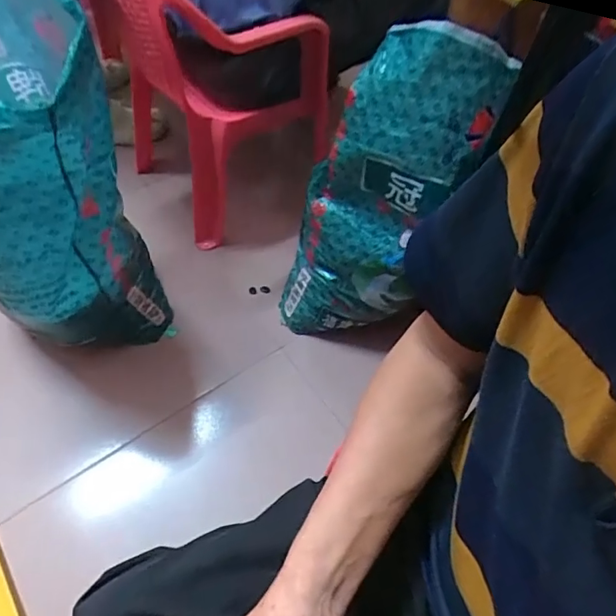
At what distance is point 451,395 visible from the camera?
414 millimetres

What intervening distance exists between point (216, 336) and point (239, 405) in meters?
0.22

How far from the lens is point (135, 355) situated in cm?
103.5

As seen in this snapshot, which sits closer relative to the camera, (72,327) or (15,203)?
(15,203)

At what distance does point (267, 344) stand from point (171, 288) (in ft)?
0.86

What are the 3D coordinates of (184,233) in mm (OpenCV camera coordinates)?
(-354, -214, 1410)

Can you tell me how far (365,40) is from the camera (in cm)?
103.4

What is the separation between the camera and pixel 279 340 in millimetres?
1175

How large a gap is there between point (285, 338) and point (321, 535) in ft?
2.69

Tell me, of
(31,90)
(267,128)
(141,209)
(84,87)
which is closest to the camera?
(84,87)

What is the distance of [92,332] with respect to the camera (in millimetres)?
962

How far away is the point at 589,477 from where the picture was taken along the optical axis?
10.77 inches

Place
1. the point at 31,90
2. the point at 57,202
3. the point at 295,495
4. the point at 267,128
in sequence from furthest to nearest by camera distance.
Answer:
the point at 267,128, the point at 31,90, the point at 57,202, the point at 295,495

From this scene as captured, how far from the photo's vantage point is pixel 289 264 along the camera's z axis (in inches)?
45.25

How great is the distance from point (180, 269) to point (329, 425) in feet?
1.47

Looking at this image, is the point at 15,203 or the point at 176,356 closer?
the point at 15,203

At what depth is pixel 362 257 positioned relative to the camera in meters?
0.88

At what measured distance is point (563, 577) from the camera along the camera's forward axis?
0.30m

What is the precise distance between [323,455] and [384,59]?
67.9 centimetres

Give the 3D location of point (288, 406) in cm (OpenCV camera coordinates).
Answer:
(-3.8, 19.0, 95.5)

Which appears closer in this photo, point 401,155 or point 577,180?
point 577,180

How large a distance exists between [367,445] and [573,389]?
0.557ft

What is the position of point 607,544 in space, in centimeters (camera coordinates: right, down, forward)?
(16.4, 12.9, 27.0)
